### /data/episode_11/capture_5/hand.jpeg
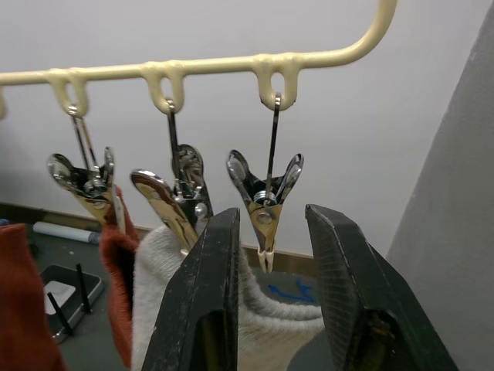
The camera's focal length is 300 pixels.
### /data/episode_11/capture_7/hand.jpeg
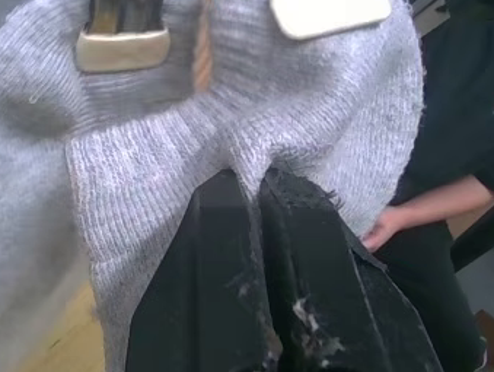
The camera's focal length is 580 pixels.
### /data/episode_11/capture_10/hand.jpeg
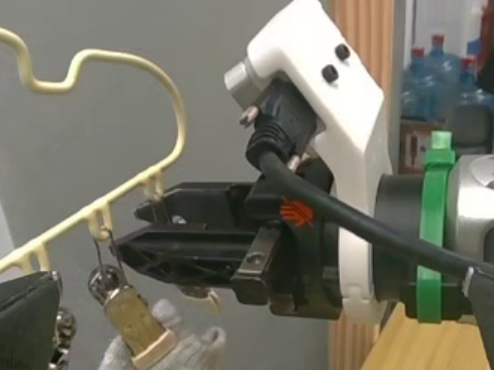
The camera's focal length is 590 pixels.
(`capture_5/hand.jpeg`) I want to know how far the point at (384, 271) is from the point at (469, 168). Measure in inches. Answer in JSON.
{"result_in": 27}
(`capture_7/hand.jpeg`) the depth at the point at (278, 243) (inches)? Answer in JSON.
{"result_in": 3}
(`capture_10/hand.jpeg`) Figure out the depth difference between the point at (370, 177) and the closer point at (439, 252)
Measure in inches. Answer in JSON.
{"result_in": 2}
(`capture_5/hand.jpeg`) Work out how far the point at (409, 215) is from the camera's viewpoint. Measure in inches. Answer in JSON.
{"result_in": 32}
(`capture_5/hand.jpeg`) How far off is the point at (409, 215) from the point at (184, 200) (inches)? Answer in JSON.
{"result_in": 32}
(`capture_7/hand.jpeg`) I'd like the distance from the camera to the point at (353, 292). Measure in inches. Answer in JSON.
{"result_in": 3}
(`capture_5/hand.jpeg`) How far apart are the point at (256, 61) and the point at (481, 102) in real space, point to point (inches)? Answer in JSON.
{"result_in": 25}
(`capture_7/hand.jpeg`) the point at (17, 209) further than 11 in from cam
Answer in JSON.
{"result": false}
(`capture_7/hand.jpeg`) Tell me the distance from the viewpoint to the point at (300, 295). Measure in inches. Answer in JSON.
{"result_in": 3}
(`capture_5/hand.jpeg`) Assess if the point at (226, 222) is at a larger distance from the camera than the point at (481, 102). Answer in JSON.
{"result": false}
